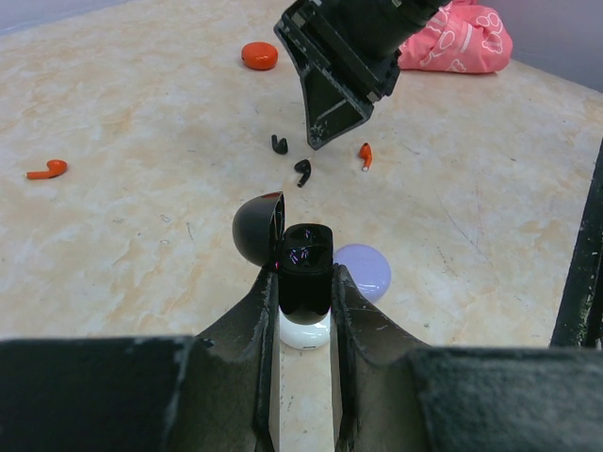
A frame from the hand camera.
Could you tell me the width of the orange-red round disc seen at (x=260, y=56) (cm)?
Close to 4.7 cm.

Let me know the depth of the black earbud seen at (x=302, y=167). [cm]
Depth: 37.2 cm.

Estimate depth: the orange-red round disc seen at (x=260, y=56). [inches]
Somewhere near 18.9 in.

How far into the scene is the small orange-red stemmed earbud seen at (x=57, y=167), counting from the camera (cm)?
Maybe 32.9 cm.

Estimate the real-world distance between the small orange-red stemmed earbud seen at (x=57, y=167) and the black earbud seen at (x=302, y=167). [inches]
Best guess: 8.9 in.

